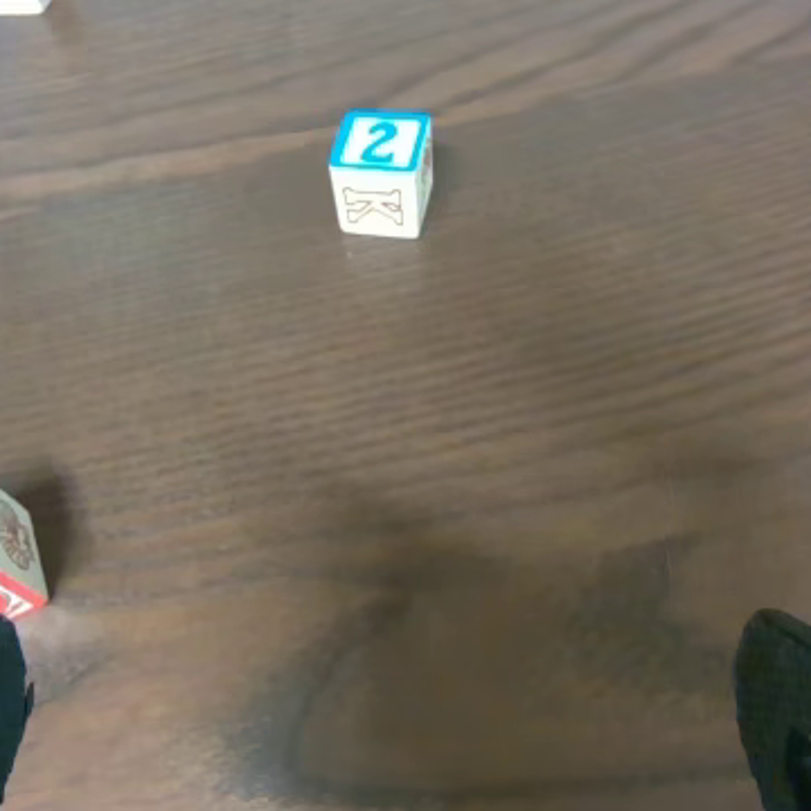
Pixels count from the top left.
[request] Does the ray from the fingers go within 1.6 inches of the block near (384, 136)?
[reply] no
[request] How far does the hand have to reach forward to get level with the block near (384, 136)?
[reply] 7.2 inches
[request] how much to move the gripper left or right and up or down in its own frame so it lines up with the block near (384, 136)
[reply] right: 0.1 inches / up: 2.0 inches
